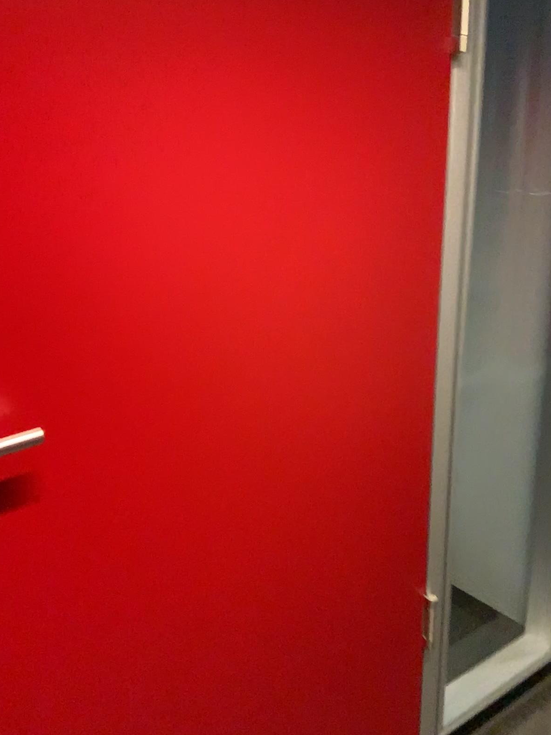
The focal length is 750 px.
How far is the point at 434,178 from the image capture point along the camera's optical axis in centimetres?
125

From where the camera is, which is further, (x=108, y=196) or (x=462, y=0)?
(x=462, y=0)

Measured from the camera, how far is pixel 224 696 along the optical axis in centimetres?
123

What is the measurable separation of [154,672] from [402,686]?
651 millimetres

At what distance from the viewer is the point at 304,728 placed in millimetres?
1381

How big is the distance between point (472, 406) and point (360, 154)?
1.11 metres

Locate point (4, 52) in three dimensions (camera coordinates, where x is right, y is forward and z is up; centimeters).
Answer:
(-29, 80, 33)

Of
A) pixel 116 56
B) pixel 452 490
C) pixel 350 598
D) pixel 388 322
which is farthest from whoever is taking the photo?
pixel 452 490

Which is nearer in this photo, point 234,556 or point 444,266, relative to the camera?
point 234,556

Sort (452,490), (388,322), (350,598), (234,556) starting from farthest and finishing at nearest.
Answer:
(452,490) > (350,598) > (388,322) > (234,556)

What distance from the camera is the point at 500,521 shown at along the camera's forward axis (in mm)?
2051

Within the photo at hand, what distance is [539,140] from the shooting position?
1.72 metres

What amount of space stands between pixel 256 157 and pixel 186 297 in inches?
8.4

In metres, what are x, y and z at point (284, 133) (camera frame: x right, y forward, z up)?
(0.01, 1.04, 0.33)

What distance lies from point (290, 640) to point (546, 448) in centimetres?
88

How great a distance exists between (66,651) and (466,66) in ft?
3.57

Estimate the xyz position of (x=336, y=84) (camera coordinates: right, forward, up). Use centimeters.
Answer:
(9, 107, 41)

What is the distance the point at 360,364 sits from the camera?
1.24m

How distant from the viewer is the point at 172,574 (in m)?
1.11

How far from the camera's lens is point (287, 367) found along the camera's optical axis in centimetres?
115

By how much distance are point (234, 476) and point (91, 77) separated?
59 centimetres

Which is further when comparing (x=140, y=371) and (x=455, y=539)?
(x=455, y=539)

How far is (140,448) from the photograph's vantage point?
3.36ft
